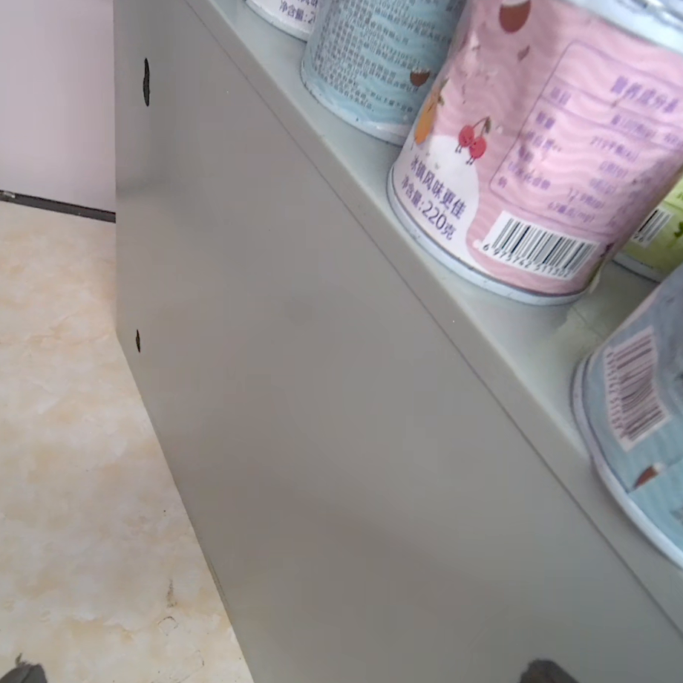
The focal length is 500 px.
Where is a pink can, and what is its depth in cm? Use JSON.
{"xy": [585, 90], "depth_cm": 10.9}
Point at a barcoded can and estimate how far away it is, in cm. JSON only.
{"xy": [377, 47], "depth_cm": 16.7}
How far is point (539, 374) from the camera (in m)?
0.13
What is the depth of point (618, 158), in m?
0.12
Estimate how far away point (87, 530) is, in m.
0.43
